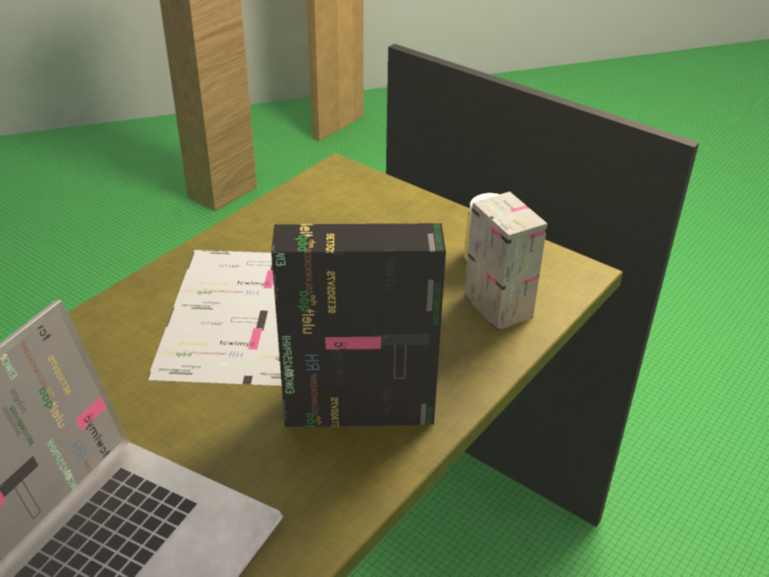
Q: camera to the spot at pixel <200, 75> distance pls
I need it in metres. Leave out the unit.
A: 2.7
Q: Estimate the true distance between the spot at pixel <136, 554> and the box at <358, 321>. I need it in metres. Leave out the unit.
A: 0.3
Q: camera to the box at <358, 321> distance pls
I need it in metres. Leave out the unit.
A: 1.0
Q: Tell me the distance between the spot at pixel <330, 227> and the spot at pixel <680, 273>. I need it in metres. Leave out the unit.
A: 2.0
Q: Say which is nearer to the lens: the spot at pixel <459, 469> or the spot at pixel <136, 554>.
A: spot at pixel <136, 554>
